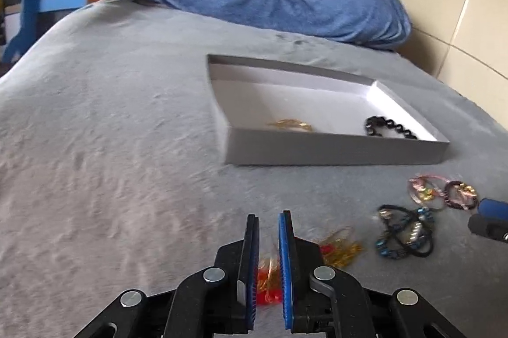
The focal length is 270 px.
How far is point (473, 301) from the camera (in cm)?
14.4
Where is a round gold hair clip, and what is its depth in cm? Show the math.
Pixel: (297, 122)
Opposite edges: (269, 122), (311, 126)
Size in pixels = sqrt((311 - 269)^2 + (126 - 122)^2) = 42 px
Actual size ≈ 4.6 cm
Distance = focal length * actual size / size in pixels = 270 * 4.6 / 42 = 29.6 cm
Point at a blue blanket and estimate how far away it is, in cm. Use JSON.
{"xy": [331, 0], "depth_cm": 100.0}
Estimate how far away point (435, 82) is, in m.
0.859
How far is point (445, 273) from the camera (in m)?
0.167
